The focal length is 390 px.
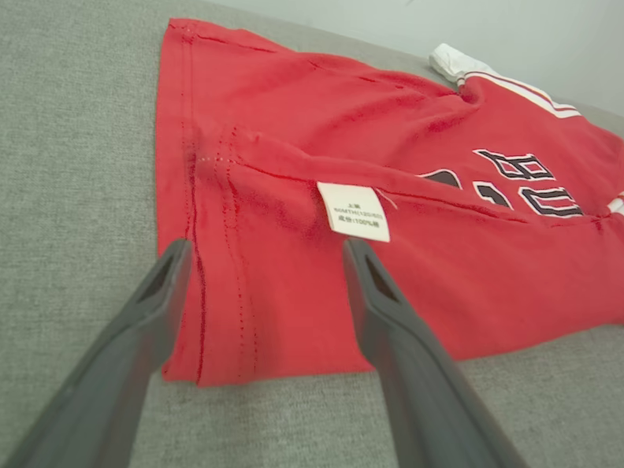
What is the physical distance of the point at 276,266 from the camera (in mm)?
150

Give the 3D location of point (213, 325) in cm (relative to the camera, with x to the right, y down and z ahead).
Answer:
(-3.4, 3.1, 12.8)

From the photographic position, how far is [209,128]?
0.169 metres

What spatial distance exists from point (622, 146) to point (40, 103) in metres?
0.406

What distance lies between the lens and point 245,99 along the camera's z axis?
198 millimetres

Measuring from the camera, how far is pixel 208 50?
20.6cm

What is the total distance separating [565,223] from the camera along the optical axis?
0.812ft

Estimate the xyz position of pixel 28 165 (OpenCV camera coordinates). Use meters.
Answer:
(-0.108, -0.026, 0.132)

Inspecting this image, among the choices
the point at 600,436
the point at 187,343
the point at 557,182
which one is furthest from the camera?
the point at 557,182

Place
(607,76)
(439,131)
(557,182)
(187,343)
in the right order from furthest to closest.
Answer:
1. (607,76)
2. (557,182)
3. (439,131)
4. (187,343)

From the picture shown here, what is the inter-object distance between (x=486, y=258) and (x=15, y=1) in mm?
279

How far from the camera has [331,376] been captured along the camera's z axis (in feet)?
0.472

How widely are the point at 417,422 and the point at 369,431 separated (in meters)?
0.083

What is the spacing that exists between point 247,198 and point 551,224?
0.185m

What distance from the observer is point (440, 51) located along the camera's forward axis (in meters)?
0.341

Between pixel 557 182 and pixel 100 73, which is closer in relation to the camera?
pixel 100 73

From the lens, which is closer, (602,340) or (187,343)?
(187,343)

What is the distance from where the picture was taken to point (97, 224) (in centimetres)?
13.1

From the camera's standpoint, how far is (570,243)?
0.760 ft

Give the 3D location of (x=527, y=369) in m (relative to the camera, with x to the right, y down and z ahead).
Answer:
(0.097, 0.061, 0.189)

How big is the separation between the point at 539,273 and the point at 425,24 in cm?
43.0

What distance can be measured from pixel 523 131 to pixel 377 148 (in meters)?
0.155
